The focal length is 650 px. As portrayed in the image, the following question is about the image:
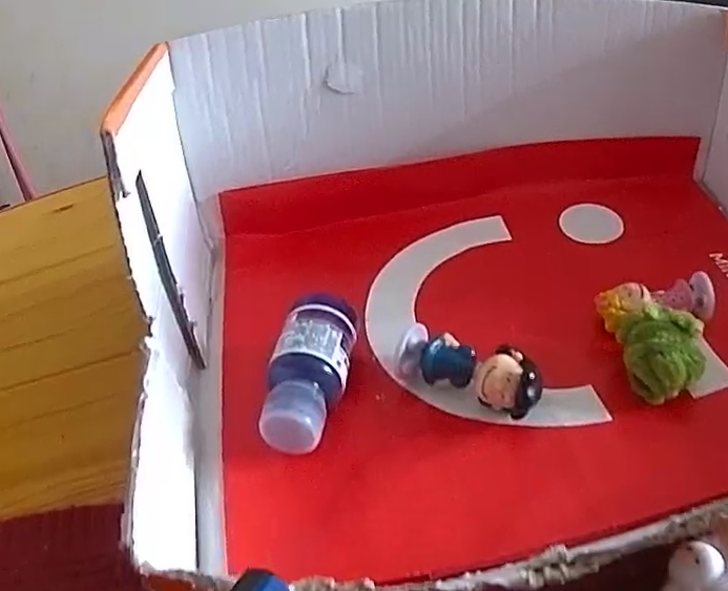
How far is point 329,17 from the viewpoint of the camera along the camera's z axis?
267 millimetres

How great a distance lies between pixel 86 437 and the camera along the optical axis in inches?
9.58

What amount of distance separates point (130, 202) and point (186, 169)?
94mm

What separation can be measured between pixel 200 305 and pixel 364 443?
102 mm

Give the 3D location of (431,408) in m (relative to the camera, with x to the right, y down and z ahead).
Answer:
(0.023, 0.040, 0.222)

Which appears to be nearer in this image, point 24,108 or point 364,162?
point 364,162

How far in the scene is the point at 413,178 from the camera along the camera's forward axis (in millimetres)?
313

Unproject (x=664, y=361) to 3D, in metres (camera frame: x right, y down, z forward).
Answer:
(0.101, 0.021, 0.200)

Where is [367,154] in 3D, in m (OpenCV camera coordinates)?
(0.000, -0.068, 0.308)

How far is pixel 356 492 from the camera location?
0.20 m

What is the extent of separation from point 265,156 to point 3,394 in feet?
0.55

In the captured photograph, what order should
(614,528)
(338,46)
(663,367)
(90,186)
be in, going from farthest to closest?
(90,186)
(338,46)
(663,367)
(614,528)

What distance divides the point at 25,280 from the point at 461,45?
26.8cm

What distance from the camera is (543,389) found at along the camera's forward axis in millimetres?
223

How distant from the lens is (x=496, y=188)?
1.056ft

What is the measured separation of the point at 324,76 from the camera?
284 millimetres

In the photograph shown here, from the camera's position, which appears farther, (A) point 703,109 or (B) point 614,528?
(A) point 703,109

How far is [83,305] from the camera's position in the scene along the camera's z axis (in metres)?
0.31

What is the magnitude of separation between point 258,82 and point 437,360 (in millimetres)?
153

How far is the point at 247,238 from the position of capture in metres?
0.32

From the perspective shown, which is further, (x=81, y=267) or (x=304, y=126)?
(x=81, y=267)

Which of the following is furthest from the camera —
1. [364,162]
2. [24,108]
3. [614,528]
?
[24,108]

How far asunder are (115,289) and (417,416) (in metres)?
0.19
